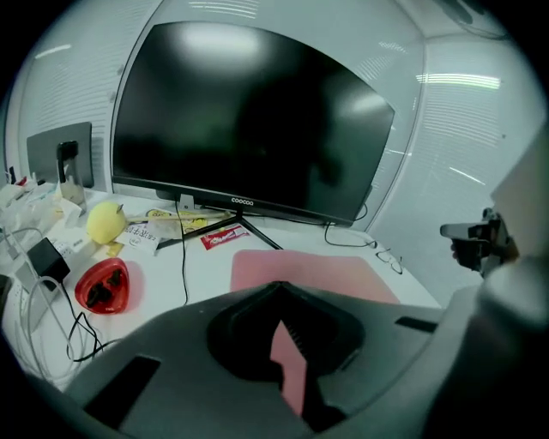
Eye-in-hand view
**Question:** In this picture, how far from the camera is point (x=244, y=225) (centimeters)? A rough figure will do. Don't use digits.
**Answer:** Thirty-five centimetres

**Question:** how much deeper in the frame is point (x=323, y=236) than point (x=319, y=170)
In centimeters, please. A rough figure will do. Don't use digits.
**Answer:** Twenty-one centimetres

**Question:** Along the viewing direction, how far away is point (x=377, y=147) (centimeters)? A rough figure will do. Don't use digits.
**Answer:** Twenty-five centimetres

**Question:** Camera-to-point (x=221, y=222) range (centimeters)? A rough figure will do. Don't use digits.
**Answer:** Thirty-one centimetres

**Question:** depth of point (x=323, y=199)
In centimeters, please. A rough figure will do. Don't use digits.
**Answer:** Twenty-nine centimetres

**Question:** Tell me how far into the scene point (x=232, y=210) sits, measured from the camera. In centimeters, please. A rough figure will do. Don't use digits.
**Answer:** Thirty-nine centimetres

